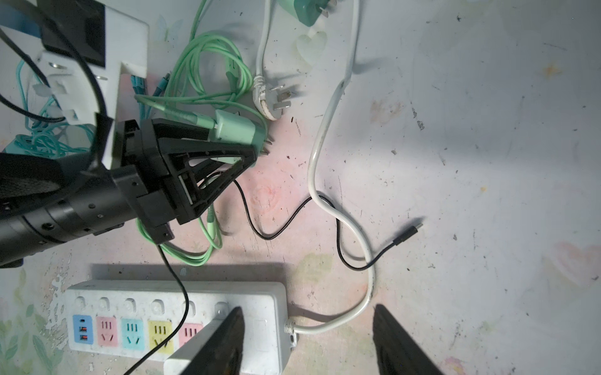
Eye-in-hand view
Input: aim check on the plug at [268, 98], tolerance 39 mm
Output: no
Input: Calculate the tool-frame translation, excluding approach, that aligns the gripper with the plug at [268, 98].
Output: It's 34 mm to the left and 75 mm up in the gripper's frame.
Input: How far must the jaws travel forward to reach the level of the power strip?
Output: Roughly 107 mm ahead of the tips.
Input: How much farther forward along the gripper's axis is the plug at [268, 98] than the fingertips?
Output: About 164 mm along the axis.
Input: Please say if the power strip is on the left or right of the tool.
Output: Going by the photo, left.
